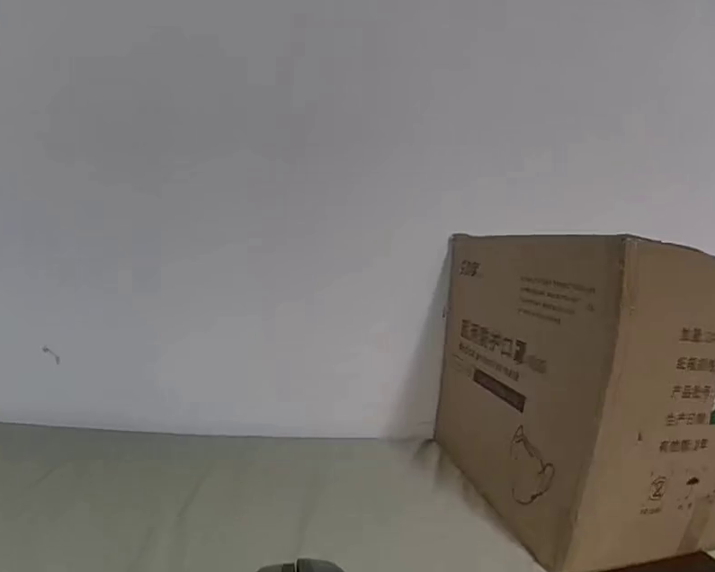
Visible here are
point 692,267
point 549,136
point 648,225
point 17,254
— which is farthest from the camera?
point 648,225

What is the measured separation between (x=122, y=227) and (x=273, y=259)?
0.346 m

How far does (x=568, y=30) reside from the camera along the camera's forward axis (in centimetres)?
122.6

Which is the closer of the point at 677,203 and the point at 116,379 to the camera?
the point at 116,379

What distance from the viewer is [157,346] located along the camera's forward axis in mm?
1079

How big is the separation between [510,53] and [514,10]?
0.131 metres

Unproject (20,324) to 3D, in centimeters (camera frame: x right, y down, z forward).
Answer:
(-77.3, 7.1, 100.4)

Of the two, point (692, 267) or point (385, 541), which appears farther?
point (385, 541)

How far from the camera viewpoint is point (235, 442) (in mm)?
1063

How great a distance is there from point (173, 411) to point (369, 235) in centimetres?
60.6

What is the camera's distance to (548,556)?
2.204 feet

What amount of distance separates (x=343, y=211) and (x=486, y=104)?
44.9cm

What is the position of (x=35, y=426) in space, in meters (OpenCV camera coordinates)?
(-0.734, 0.309, 0.980)

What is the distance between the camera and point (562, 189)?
1254mm

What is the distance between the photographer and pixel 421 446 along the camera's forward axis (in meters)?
1.154

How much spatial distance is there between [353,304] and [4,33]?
42.34 inches

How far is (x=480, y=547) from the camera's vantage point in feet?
2.357

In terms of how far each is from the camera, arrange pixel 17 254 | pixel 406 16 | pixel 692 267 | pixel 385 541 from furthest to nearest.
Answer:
pixel 406 16 > pixel 17 254 > pixel 385 541 > pixel 692 267

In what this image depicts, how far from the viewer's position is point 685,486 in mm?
664

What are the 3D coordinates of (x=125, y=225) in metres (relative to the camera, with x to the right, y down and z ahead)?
(-0.505, -0.143, 1.045)

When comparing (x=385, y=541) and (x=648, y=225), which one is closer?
(x=385, y=541)

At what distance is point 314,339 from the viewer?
1.155 m

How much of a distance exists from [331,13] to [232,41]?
23.9 cm
